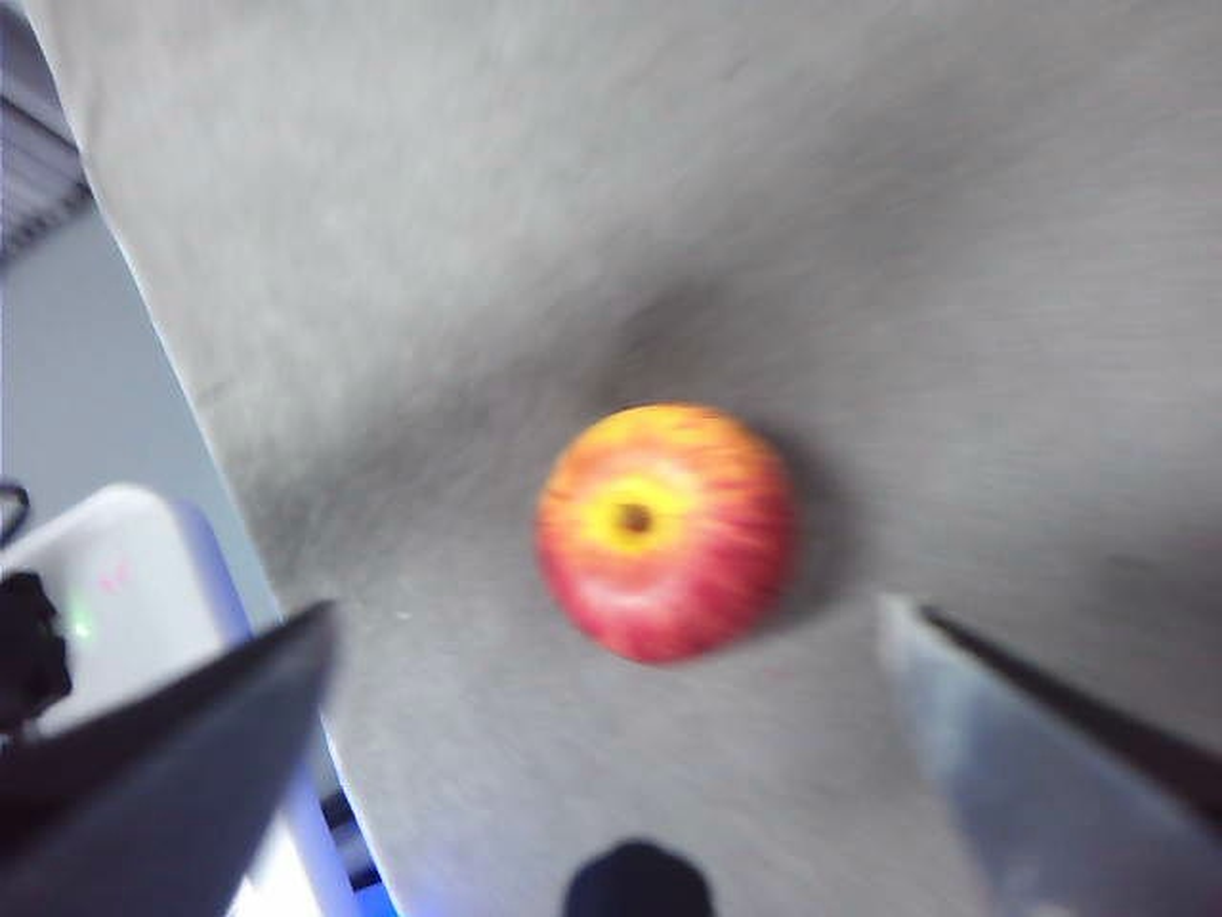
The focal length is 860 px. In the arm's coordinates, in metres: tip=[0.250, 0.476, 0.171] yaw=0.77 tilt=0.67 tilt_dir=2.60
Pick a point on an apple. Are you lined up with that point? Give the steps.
Apple: at (669, 514)
Where the gripper would land if lowered straight down: (700, 655)
Gap right in the picture ≈ -0.006 m
Gap up in the picture ≈ 0.037 m
Picture right, in the arm's axes = (cos(yaw), sin(yaw)) = (cos(0.77), sin(0.77)) = (0.718, 0.696)
Picture up, in the arm's axes = (-sin(yaw), cos(yaw)) = (-0.696, 0.718)
Move = gap right × picture right + gap up × picture up = -0.006 × (0.718, 0.696) + 0.037 × (-0.696, 0.718) = (-0.030, 0.022) m
Goal = tip + move = (0.250, 0.476) + (-0.030, 0.022) = (0.220, 0.498) m
Distance to move = √((-0.030)² + 0.022²) = 0.037 m
Lined up (within 0.02 m)? 0.037 ≥ 0.02, so no
